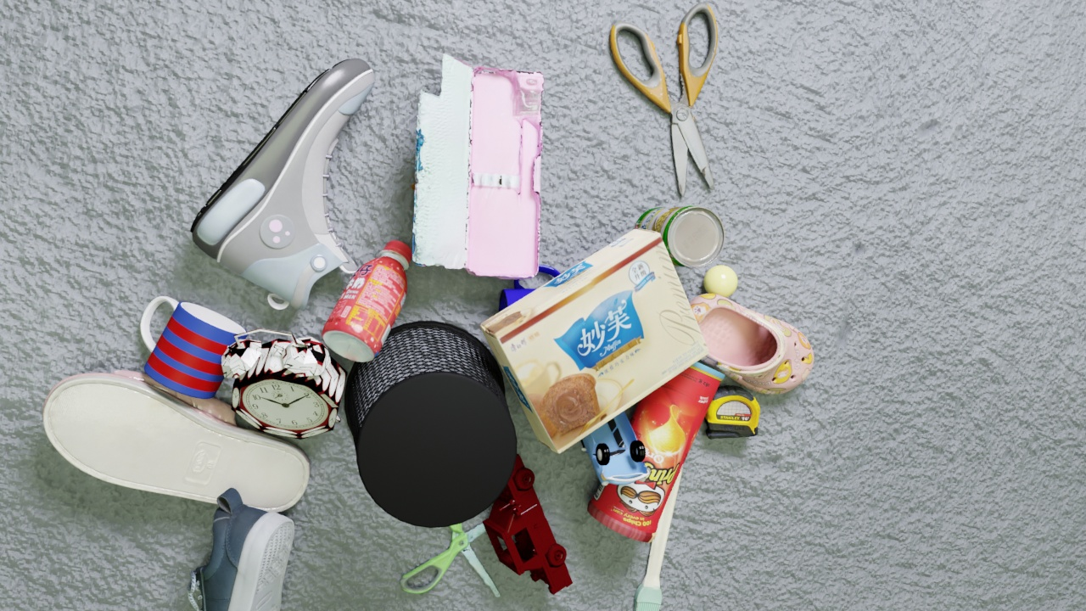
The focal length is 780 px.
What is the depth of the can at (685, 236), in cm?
87.6
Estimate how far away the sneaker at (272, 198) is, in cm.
82.0
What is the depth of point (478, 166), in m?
0.809
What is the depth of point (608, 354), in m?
0.794
